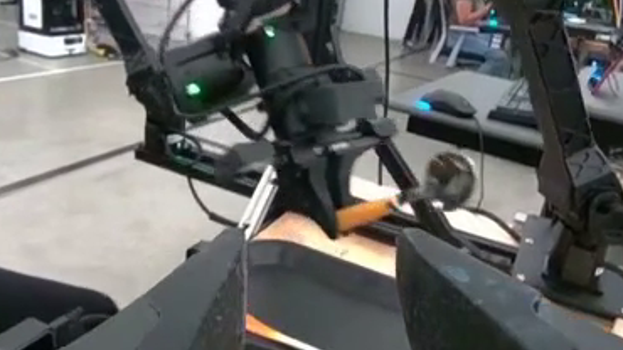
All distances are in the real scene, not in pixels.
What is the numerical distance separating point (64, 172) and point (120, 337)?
3.048m

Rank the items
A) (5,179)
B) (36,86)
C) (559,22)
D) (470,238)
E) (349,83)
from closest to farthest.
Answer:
(349,83)
(559,22)
(470,238)
(5,179)
(36,86)

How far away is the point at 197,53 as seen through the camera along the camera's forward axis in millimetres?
492

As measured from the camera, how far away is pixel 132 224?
2.429 m

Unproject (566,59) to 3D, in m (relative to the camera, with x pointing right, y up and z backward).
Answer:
(0.253, 0.115, -0.554)

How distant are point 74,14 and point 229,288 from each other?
232.93 inches

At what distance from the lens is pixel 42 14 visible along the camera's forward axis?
5.010m

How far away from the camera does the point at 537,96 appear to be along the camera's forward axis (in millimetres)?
577

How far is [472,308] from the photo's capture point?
78mm

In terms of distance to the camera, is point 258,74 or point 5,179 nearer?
point 258,74

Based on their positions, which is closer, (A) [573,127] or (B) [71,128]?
(A) [573,127]

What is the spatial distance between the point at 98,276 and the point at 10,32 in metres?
4.379

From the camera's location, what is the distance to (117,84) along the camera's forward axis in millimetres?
4499

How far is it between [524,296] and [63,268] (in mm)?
2226

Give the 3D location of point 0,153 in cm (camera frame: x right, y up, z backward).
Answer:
(-173.9, 11.7, -292.7)

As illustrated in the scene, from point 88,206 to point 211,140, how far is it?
74.13 inches

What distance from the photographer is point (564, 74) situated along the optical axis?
1.836 feet

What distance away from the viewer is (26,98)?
12.602 feet

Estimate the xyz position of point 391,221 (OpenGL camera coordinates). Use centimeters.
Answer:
(10.8, -6.3, -75.6)

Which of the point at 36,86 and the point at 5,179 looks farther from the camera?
the point at 36,86

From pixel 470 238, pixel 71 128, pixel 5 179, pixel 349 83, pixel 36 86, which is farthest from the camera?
pixel 36 86

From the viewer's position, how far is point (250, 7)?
1.517ft

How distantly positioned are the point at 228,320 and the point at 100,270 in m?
2.182
